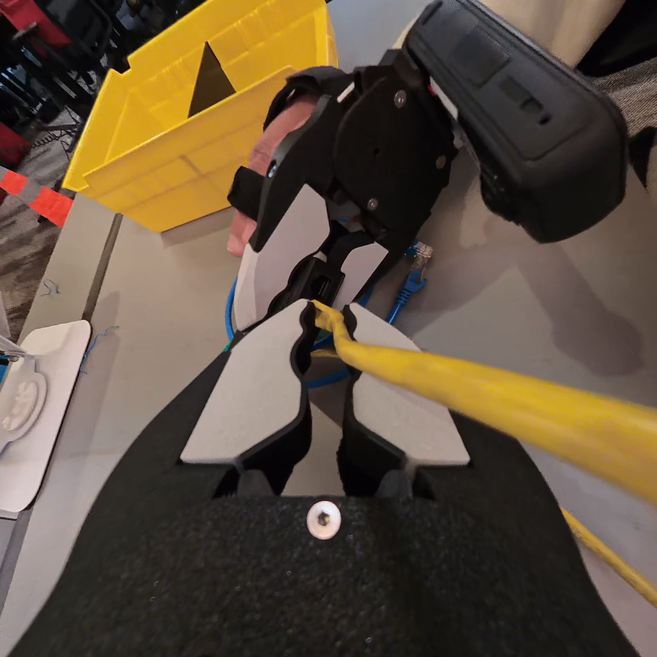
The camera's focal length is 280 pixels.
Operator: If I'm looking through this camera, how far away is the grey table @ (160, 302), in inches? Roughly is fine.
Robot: I'd estimate 13 in.
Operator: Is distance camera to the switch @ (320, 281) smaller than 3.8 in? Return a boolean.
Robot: False
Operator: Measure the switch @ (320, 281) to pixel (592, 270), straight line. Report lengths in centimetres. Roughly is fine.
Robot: About 18 cm, straight-line.
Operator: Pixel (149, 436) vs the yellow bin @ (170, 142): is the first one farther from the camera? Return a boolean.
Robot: False
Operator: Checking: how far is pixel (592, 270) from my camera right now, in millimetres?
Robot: About 179 mm from the camera.
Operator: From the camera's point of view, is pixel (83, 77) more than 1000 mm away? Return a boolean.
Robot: True
